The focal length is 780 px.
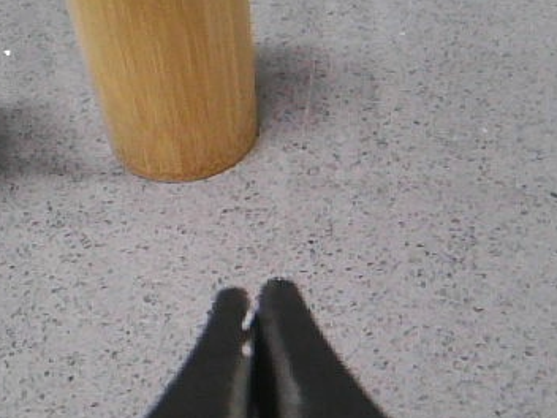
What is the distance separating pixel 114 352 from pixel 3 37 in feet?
0.822

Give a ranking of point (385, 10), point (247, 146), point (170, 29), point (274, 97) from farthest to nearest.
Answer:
point (385, 10) → point (274, 97) → point (247, 146) → point (170, 29)

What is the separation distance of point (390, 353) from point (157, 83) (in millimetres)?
148

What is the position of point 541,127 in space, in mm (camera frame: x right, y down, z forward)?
(134, -42, 401)

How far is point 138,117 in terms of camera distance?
0.351 meters

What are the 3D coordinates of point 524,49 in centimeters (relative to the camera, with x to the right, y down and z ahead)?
(14.1, -9.1, 44.6)

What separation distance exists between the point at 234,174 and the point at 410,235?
3.58 inches

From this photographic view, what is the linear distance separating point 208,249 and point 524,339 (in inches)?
5.42

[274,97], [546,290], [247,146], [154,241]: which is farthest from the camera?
[274,97]

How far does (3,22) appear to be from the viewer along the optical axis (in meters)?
0.489

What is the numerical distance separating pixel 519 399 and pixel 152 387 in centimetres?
13.8

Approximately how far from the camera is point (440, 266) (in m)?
0.344

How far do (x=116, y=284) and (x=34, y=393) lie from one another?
5.7 cm

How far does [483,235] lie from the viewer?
355 millimetres

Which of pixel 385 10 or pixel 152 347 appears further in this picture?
pixel 385 10

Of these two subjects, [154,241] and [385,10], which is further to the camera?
[385,10]

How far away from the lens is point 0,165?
15.70 inches

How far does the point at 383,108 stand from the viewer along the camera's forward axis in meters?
0.417

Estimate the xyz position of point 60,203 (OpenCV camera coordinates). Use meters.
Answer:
(-0.106, -0.003, 0.379)

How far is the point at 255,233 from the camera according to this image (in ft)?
1.183

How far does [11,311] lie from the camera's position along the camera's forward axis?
338 mm

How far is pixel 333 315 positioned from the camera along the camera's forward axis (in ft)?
1.080
